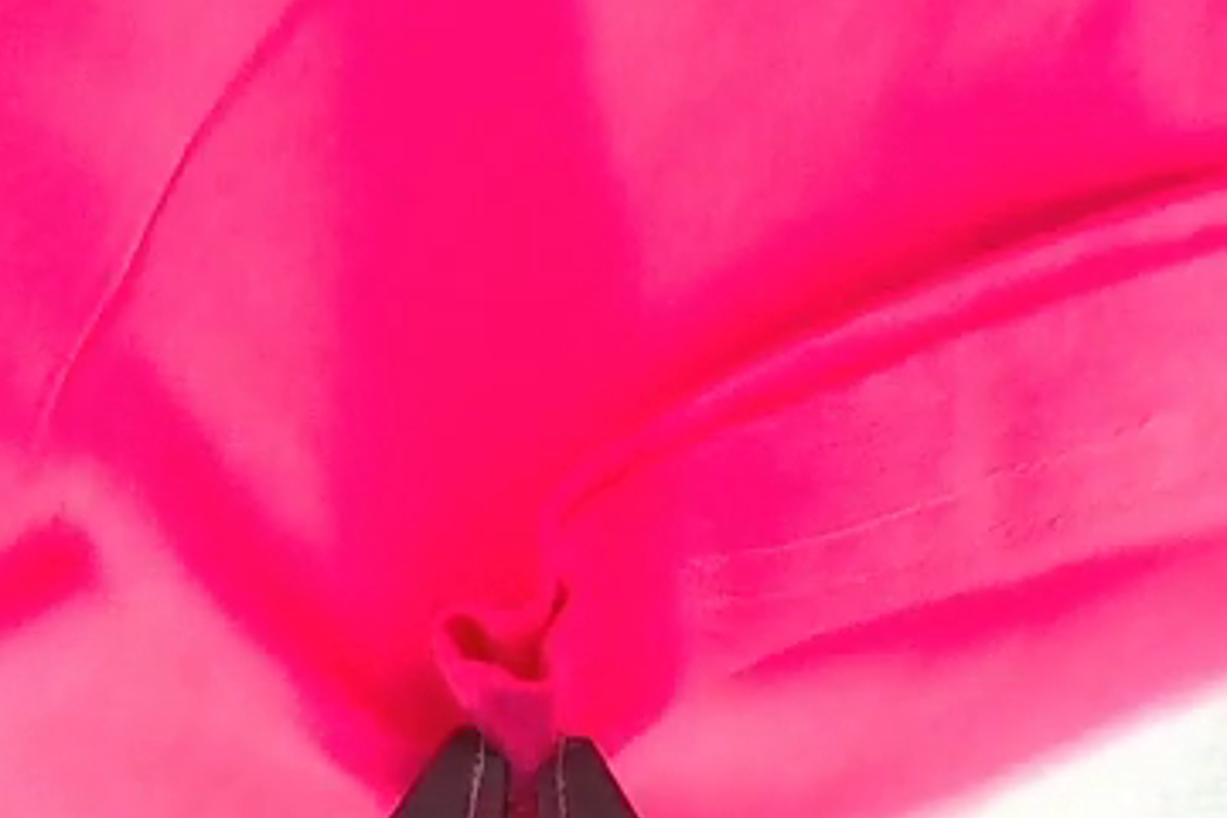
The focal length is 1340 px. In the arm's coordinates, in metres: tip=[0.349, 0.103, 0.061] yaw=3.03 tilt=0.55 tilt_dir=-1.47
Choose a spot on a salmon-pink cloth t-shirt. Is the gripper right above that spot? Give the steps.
Salmon-pink cloth t-shirt: at (806, 291)
Where the gripper would land: (550, 666)
Error right in the picture: about 0.030 m
Error up in the picture: about 0.049 m
Picture right, in the arm's axes = (cos(yaw), sin(yaw)) = (cos(3.03), sin(3.03)) = (-0.994, 0.111)
Picture up, in the arm's axes = (-sin(yaw), cos(yaw)) = (-0.111, -0.994)
Move = error right * picture right + error up * picture up = 0.030 * (-0.994, 0.111) + 0.049 * (-0.111, -0.994) = (-0.035, -0.045) m
Goal = tip + move = (0.349, 0.103) + (-0.035, -0.045) = (0.314, 0.058) m
Distance to move = sqrt((-0.035)^2 + (-0.045)^2) = 0.057 m
Lined up (within 0.02 m)? 0.057 >= 0.02, so no
